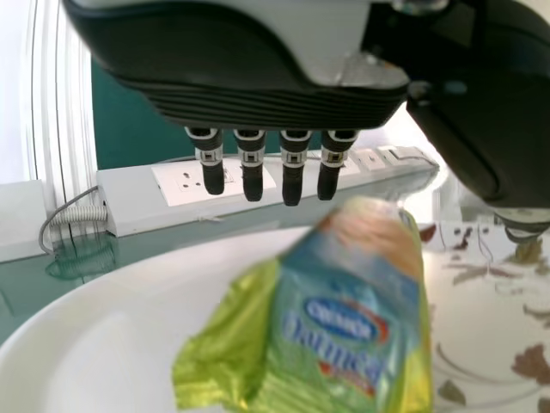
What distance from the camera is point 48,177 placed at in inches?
16.04

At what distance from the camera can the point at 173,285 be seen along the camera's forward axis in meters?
0.200

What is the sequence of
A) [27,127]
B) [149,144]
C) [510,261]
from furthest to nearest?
[149,144], [27,127], [510,261]

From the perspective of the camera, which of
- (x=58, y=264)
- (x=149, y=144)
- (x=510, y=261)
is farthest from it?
(x=149, y=144)

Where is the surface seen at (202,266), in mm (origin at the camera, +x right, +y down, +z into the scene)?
(-55, 46, 225)

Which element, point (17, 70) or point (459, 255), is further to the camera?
point (17, 70)

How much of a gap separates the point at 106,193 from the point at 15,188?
125 millimetres

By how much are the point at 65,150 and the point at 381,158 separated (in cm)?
69.5

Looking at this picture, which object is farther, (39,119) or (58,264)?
(39,119)

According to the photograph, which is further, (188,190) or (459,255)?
(188,190)

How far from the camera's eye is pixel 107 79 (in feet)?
1.521

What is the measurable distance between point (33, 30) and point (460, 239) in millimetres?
591

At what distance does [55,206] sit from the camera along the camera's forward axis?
16.15 inches

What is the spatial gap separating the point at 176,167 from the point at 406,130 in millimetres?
868

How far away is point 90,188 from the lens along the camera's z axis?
439 millimetres

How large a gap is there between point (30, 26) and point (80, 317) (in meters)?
0.483

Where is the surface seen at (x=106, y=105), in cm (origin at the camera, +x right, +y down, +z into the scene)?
(-26.8, -14.3, 46.3)

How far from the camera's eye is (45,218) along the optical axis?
1.142 ft

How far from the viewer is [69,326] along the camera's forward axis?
134 millimetres

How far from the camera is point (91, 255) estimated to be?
0.326 metres

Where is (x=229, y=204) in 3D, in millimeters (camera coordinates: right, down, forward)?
(-81, 9, 510)

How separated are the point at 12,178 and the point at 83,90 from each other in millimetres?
165

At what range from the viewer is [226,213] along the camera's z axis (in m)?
0.501
